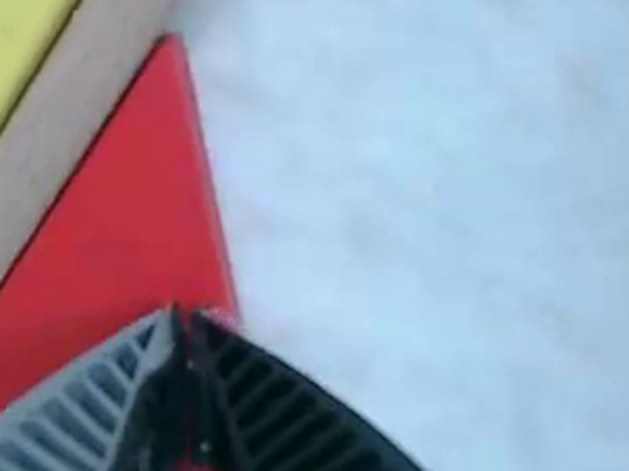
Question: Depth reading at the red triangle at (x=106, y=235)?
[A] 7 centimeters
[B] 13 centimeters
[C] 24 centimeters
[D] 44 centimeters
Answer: [B] 13 centimeters

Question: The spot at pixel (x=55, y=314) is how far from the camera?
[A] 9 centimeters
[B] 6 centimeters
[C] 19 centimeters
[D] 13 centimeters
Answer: [D] 13 centimeters

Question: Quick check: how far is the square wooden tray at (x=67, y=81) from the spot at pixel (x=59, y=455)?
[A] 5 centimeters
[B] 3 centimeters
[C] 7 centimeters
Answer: [A] 5 centimeters

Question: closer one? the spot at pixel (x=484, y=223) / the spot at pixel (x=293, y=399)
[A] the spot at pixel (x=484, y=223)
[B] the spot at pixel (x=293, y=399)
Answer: [B] the spot at pixel (x=293, y=399)

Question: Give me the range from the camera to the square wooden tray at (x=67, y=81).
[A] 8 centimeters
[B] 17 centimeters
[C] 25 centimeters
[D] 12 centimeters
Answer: [D] 12 centimeters

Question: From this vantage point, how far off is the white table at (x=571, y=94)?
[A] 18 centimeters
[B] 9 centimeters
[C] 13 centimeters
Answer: [C] 13 centimeters

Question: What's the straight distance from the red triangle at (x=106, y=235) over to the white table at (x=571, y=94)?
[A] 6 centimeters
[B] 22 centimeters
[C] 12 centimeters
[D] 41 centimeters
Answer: [A] 6 centimeters

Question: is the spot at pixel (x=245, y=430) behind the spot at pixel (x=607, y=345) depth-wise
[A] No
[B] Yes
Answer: [A] No

